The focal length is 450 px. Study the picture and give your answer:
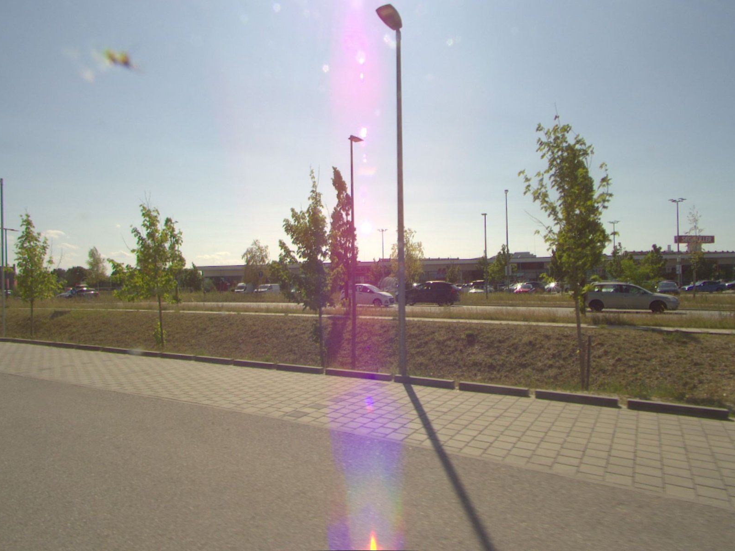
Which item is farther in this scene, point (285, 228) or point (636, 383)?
point (285, 228)

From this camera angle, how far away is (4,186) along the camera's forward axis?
21936 mm

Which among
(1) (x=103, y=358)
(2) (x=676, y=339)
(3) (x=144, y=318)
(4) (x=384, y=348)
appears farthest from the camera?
(3) (x=144, y=318)

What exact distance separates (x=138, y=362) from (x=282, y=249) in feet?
17.2

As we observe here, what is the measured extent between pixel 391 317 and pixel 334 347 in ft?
15.6

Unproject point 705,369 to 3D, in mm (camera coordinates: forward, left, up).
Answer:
(10343, -7712, -2073)

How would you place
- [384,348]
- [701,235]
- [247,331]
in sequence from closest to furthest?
[384,348], [247,331], [701,235]

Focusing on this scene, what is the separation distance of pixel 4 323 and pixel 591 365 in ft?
83.2

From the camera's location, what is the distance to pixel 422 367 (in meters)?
14.1

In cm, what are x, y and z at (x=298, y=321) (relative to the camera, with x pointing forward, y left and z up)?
(1861, 285, -184)

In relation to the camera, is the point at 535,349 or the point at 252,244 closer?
the point at 535,349

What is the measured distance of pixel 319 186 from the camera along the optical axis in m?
13.7

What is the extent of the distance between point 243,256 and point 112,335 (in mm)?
30513

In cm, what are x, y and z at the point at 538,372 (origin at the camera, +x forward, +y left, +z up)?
(1231, -467, -255)

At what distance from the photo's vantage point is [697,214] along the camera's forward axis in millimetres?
32719

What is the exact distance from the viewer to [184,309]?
86.9 ft

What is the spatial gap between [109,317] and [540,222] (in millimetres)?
21267

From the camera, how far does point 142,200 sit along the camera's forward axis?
16678mm

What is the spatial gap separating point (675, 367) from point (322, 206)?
1006 centimetres

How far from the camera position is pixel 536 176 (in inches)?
387

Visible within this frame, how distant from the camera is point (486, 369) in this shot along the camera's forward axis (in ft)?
42.8

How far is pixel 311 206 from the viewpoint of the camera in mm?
13778

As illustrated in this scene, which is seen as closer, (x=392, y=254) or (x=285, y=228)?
(x=285, y=228)
